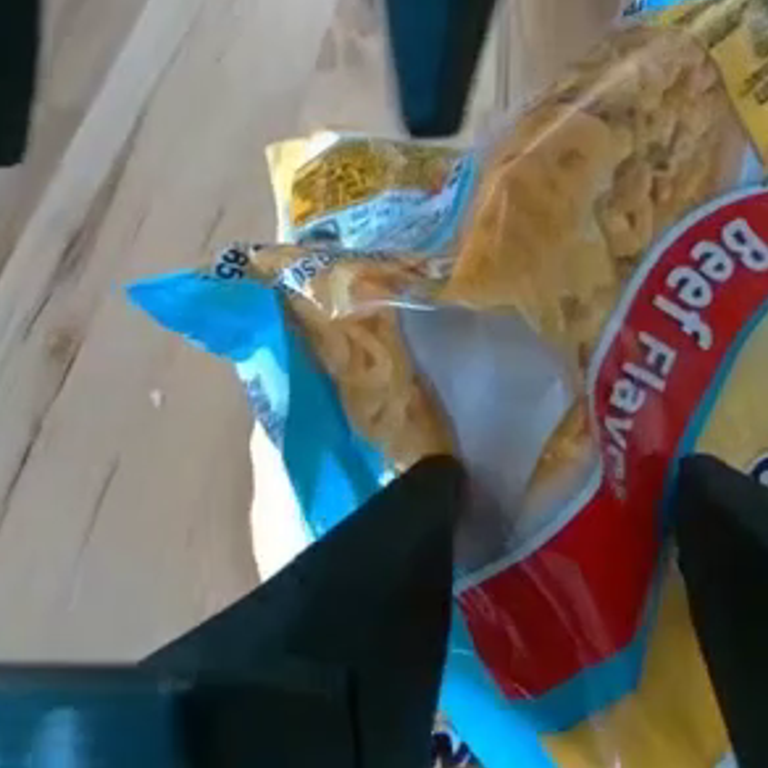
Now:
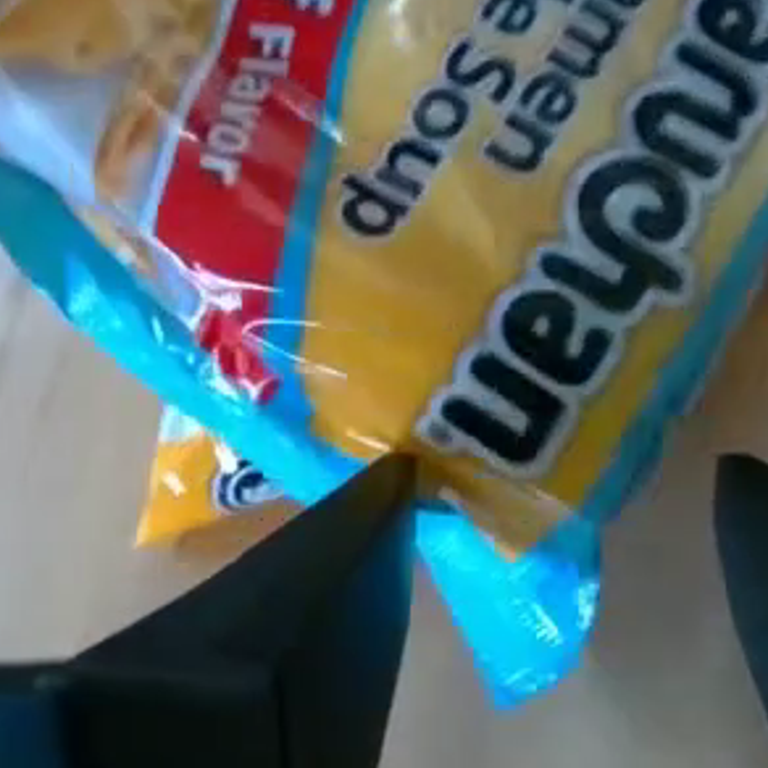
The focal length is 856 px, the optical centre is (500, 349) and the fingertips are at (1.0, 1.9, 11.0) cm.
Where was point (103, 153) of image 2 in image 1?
[558, 435]
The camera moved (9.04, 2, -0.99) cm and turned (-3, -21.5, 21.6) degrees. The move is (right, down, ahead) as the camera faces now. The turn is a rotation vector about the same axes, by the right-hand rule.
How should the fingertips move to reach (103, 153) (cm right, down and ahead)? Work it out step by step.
In image 1: (558, 435)
Lens distortion: small
Corrected for the turn = (558, 435) rotated by (3, 21.5, -21.6) degrees = (920, 302)
Disparity in x = 920 − 103 = 817 px
Pixels from centre = 920 − 500 = 420 px
Depth = (focal length × move right − pixels from centre × move ahead) ÷ disparity = (856 × 9.04 − 420 × (-0.99)) ÷ 817 = (7738.24 − (-415.8)) ÷ 817 = 8154.04 ÷ 817 = 10.0 cm
Right of the camera = (x − centre x) × depth ÷ focal length = (103 − 500) × 10.0 ÷ 856 = -4.6 cm
Down from the camera = (y − centre y) × depth ÷ focal length = (153 − 349) × 10.0 ÷ 856 = -2.3 cm
Offset = (right, down, depth) − fingertips = (-4.6, -2.3, 10.0) − (1.0, 1.9, 11.0) = (-5.6, -4.2, -1.0) cm
Between the fingers? no
